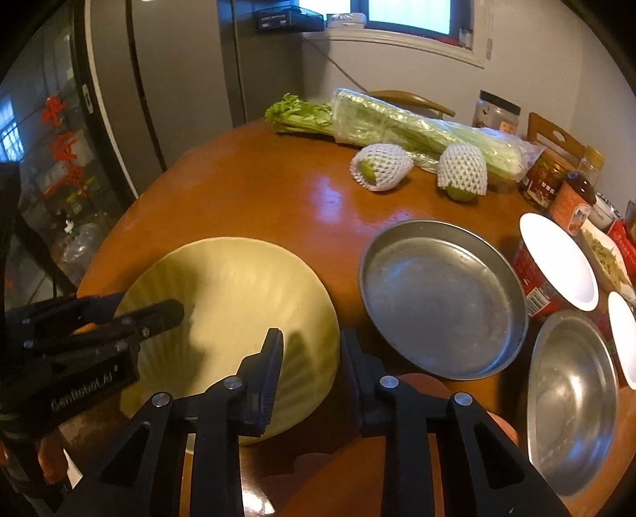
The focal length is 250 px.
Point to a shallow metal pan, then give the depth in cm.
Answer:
[441,302], 16.5 cm

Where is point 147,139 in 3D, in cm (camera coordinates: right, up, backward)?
(-78.9, 62.6, -83.8)

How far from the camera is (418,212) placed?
0.234 m

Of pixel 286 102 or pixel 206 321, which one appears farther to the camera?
pixel 286 102

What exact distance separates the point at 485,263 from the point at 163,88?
1.100 metres

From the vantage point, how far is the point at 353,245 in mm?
205

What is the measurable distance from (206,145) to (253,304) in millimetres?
363

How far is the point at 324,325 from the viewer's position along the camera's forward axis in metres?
0.134

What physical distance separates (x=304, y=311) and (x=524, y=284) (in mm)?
180

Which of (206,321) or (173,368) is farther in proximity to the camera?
(206,321)

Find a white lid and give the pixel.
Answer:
(557, 259)

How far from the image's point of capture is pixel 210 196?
259 mm

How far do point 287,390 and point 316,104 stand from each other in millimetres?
369

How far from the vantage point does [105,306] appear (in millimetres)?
124

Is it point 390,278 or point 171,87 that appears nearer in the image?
point 390,278

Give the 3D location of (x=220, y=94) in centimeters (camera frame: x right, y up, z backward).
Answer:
(-30.7, 57.9, -60.6)

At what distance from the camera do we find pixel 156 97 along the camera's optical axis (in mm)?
647

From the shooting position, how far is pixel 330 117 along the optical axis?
303 millimetres

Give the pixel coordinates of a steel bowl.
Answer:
(572, 398)

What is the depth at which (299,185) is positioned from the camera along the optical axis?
26.5 centimetres
